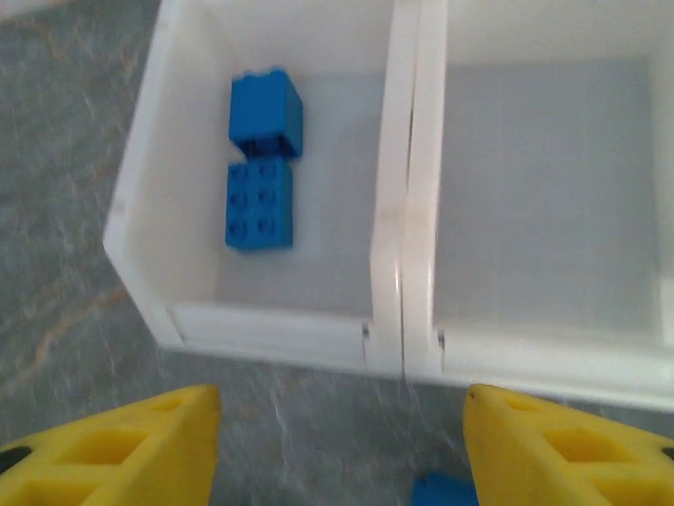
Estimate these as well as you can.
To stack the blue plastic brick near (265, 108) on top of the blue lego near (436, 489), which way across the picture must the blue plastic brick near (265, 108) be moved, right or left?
right
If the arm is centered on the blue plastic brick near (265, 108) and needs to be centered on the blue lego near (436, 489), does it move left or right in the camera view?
right
